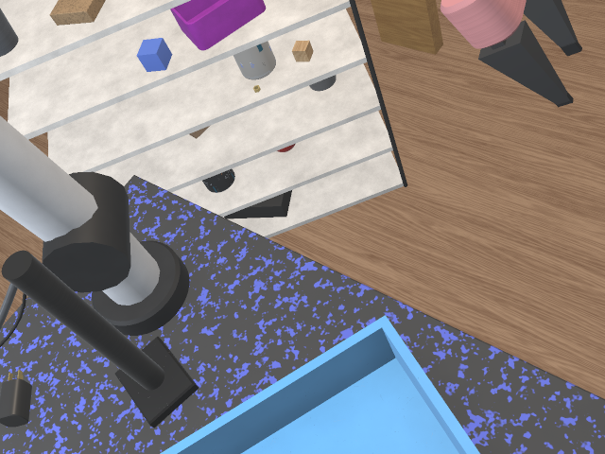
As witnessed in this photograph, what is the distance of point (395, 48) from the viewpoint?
1940 millimetres

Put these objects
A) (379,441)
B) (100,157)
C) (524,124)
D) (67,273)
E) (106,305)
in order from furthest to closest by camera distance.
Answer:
1. (524,124)
2. (100,157)
3. (106,305)
4. (67,273)
5. (379,441)

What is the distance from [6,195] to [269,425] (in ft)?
1.10

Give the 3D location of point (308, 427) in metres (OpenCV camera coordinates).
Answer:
(0.006, 0.203, 0.708)

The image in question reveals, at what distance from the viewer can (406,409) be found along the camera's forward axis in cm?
68.9

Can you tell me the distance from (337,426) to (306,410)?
0.119 ft

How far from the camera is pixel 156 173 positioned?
60.22 inches

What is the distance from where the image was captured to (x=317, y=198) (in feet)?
5.61

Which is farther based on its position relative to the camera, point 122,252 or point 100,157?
point 100,157

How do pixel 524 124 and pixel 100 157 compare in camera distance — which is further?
pixel 524 124

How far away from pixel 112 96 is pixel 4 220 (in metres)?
0.92

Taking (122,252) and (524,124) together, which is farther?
(524,124)

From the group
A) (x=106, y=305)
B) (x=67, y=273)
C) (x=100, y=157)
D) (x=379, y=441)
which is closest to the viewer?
(x=379, y=441)

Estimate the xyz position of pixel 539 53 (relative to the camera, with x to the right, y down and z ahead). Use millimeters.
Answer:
(216, -158, 637)

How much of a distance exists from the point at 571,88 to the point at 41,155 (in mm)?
1382

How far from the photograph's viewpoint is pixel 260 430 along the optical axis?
69.9 centimetres

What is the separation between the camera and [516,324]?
1.40m

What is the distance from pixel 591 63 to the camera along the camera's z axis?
5.606ft

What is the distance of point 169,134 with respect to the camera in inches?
54.44

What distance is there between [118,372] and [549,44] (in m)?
1.44

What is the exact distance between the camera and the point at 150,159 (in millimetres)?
1560

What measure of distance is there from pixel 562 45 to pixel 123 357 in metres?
0.55

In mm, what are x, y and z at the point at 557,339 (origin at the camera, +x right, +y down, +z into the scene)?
(494, 217, 1357)
